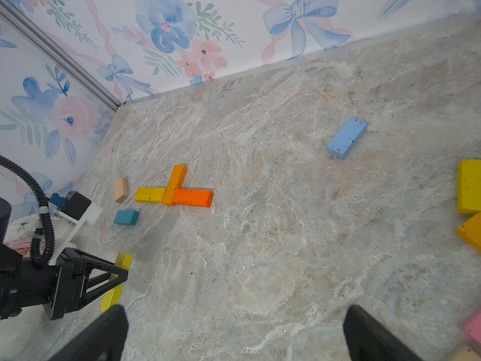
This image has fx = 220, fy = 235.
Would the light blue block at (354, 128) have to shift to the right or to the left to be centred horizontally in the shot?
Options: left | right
left
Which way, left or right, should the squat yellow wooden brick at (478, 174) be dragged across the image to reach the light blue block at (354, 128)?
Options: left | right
left
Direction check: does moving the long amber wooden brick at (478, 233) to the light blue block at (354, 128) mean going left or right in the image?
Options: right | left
left
